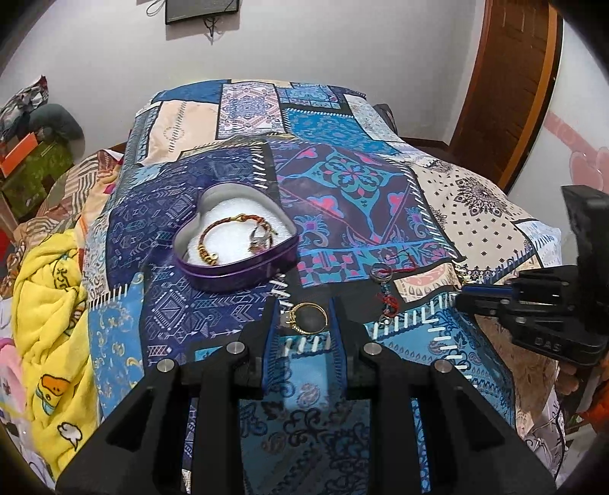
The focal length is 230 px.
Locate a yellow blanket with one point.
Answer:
(49, 297)

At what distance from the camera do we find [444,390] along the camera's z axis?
0.172 feet

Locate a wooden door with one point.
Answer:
[506, 76]

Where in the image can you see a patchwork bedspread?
(342,182)

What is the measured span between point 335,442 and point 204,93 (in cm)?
77.8

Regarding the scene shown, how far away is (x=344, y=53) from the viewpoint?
3.578 feet

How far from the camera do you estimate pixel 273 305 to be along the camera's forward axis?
11.1cm

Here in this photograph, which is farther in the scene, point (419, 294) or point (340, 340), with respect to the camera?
point (419, 294)

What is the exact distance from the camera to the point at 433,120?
1.648m

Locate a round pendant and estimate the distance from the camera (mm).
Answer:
[384,281], 200 mm

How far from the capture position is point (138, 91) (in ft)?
2.864

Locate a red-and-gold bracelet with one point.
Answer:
(217, 237)

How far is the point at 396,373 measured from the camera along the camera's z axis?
0.063m

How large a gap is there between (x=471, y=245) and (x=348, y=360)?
0.833 feet

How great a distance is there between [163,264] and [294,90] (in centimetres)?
67.0

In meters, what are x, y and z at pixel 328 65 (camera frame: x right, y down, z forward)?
(0.143, -1.129, 1.144)

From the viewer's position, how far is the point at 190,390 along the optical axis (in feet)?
0.197

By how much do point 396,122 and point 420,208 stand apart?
1.732 metres

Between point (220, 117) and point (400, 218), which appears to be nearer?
point (400, 218)

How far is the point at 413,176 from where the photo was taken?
0.300 meters

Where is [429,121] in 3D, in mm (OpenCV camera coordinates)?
(1100, -1099, 1656)

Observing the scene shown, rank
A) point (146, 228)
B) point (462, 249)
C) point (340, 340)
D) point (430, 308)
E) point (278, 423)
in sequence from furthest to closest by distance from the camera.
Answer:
point (462, 249) > point (146, 228) > point (430, 308) > point (278, 423) > point (340, 340)

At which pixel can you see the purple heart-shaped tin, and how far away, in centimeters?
[243,272], 16.5 centimeters
